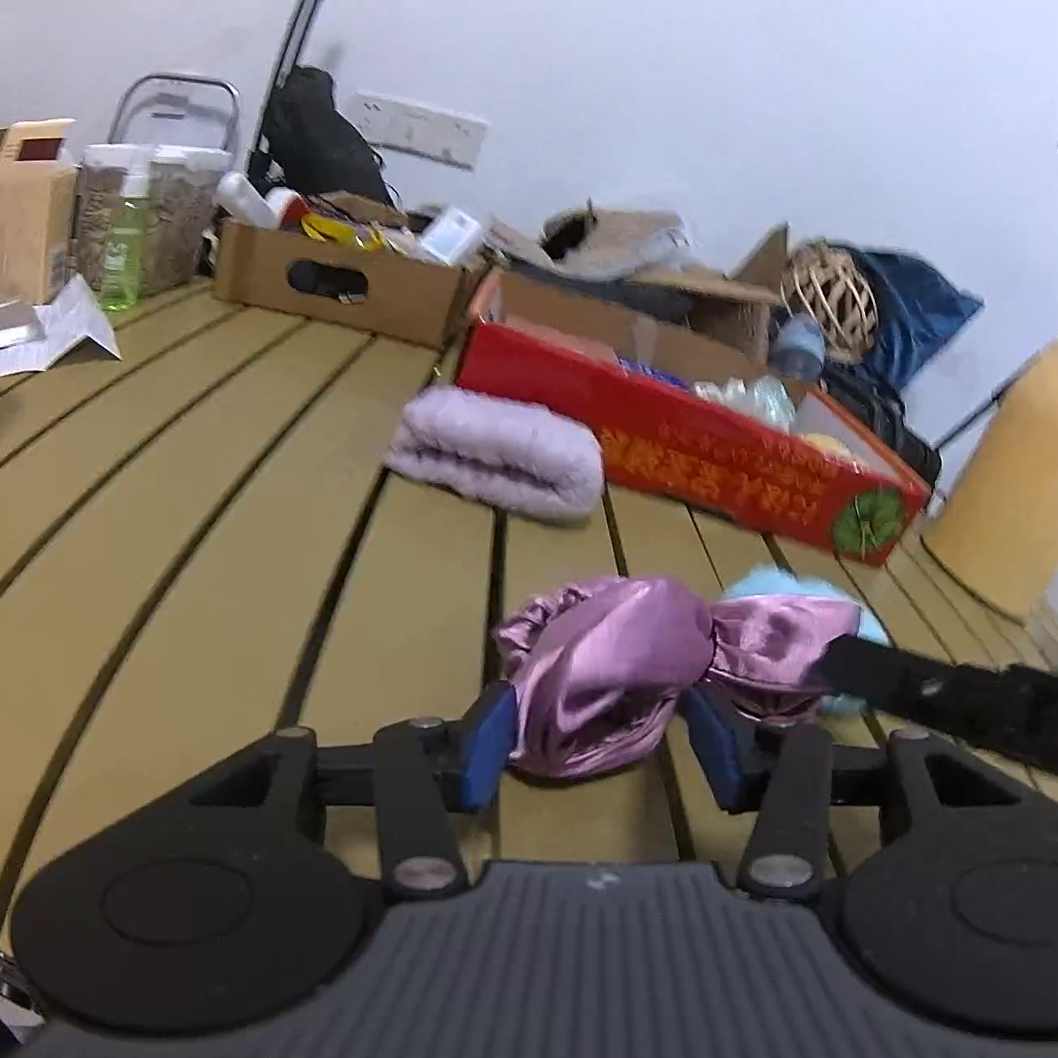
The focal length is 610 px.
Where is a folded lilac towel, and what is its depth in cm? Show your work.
Location: (496, 452)
Opposite edges: (401, 418), (604, 486)
Apparent size = sqrt((604 - 401)^2 + (486 - 418)^2) = 214 px
Physical size: about 10.1 cm
Depth = focal length * physical size / apparent size = 610 * 10.1 / 214 = 28.8 cm
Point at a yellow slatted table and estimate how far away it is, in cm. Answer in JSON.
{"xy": [203, 487], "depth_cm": 21.5}
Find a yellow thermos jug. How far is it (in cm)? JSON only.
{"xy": [1042, 455], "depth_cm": 41.6}
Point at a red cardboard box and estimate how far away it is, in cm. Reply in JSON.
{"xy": [692, 464], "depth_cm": 35.5}
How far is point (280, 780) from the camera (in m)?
0.077
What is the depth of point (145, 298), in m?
0.356
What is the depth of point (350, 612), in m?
0.195
